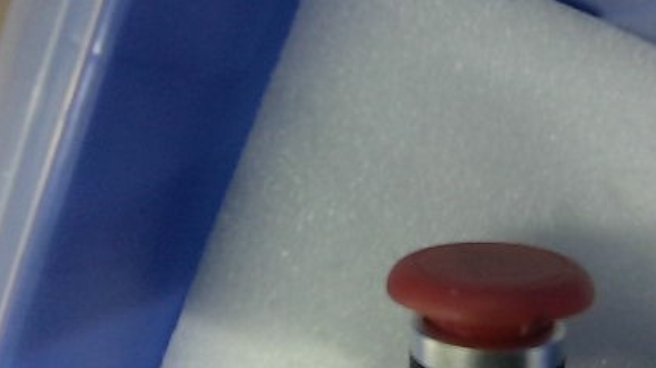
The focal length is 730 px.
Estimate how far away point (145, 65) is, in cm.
13.8
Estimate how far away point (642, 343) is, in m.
0.172
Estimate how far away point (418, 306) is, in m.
0.142
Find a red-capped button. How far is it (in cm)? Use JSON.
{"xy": [482, 292], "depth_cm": 13.6}
